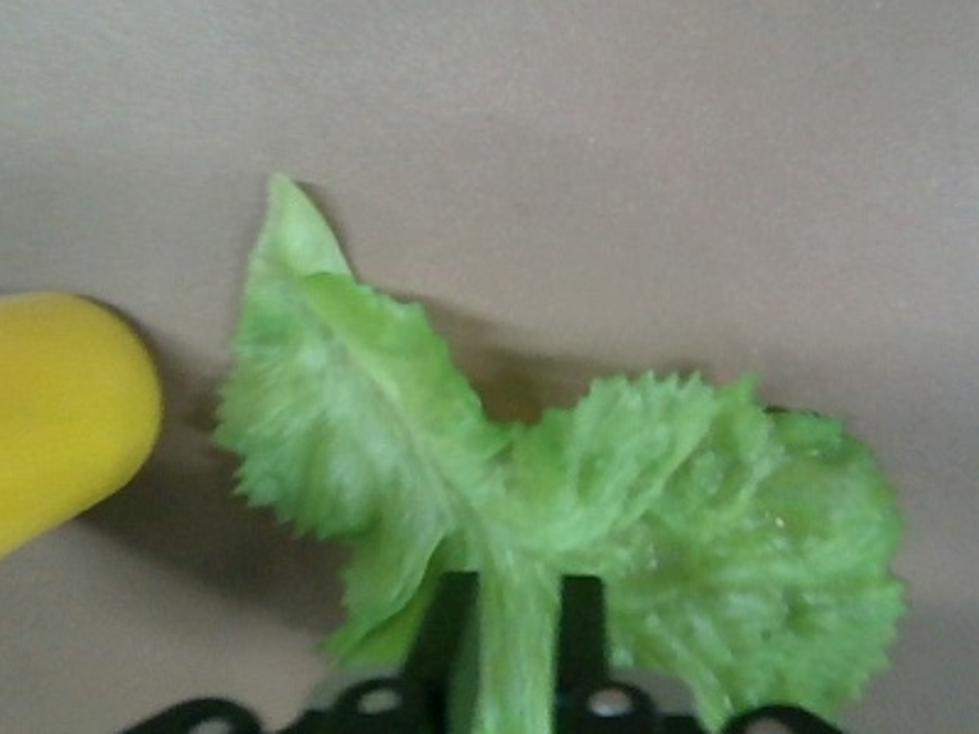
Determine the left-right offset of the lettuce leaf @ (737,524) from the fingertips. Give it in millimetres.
40 millimetres right
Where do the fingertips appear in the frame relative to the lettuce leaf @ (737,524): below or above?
Below
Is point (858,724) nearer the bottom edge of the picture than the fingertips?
Yes
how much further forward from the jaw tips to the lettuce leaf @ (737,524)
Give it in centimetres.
About 2.2 centimetres
